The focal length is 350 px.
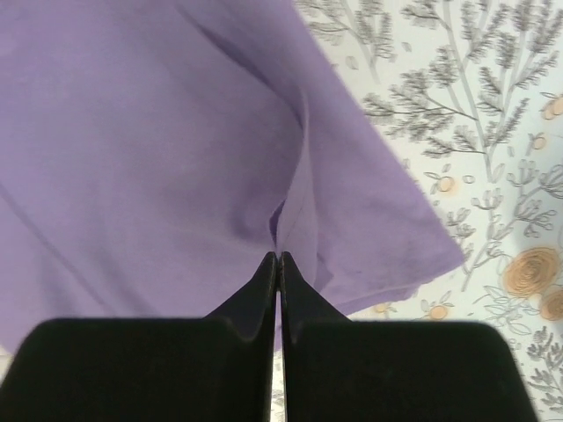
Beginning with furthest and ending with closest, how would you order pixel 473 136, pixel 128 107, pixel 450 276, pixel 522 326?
pixel 522 326 > pixel 450 276 > pixel 473 136 > pixel 128 107

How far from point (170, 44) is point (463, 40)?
0.138m

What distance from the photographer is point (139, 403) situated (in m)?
0.029

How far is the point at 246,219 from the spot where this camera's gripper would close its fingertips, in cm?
4.6

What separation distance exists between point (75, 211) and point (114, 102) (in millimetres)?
62

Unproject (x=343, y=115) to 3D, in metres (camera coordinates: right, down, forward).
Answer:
(0.030, -0.049, 0.170)

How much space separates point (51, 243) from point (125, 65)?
3.99 inches

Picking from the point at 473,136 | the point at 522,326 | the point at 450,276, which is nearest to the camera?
the point at 473,136

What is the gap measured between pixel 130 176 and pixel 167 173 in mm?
19

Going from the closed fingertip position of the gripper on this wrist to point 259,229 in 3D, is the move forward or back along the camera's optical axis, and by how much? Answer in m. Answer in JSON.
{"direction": "forward", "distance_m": 0.041}

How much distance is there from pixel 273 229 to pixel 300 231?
0.051ft

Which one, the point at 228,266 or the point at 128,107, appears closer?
the point at 128,107

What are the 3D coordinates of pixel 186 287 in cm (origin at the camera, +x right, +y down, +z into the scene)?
(-5.6, 4.3, 20.5)

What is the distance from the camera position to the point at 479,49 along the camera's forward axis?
0.167 meters

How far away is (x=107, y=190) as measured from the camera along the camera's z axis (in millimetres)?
178

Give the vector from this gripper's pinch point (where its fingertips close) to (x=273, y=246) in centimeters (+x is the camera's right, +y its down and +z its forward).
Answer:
(-0.3, -0.1, 4.5)

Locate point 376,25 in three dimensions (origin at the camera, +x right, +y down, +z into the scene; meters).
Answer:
(0.044, -0.088, 0.159)

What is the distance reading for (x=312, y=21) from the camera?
157 mm

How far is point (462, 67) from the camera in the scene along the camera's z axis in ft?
0.558

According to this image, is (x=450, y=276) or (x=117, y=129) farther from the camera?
(x=450, y=276)

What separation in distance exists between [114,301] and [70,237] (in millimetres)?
45

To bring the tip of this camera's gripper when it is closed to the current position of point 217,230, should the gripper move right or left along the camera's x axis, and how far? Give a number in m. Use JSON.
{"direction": "left", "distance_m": 0.034}

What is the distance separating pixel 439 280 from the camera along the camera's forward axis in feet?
0.732

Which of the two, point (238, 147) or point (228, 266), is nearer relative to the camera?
point (238, 147)

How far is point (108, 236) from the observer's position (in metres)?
0.188

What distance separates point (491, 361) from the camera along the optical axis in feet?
0.103

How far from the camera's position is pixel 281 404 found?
6.7 cm
